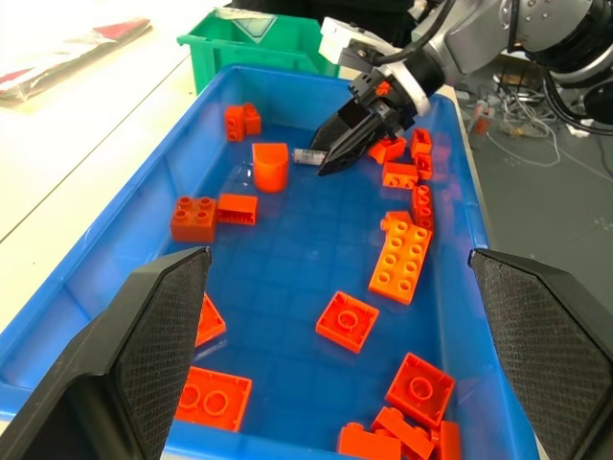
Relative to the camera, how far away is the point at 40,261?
0.892ft

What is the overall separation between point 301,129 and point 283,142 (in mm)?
31

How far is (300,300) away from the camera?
0.258 metres

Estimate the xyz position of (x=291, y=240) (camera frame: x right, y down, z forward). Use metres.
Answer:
(-0.012, 0.006, 0.297)

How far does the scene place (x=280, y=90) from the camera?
15.30 inches

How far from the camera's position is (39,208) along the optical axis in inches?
12.36

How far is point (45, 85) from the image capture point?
0.466m

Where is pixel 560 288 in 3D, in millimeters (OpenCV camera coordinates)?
(48, 11, 71)

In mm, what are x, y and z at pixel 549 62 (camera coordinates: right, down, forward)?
(196, -137, 303)

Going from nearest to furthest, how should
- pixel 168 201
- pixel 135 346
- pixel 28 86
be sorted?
pixel 135 346
pixel 168 201
pixel 28 86

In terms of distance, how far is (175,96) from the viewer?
0.460 meters

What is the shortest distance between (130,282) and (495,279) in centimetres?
8.2

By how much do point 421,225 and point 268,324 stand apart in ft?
0.464

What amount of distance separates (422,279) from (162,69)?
45.9cm

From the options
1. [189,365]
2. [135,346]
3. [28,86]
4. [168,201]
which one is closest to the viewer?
[135,346]

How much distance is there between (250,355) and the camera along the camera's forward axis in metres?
0.227

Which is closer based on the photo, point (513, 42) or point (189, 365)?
point (189, 365)

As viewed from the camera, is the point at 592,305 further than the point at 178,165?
No

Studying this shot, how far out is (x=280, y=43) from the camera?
46.5 centimetres

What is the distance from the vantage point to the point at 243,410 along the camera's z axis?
0.627 ft

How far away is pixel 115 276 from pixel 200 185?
0.416ft

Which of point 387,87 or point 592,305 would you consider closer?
point 592,305

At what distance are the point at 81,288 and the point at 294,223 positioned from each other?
16.0 centimetres
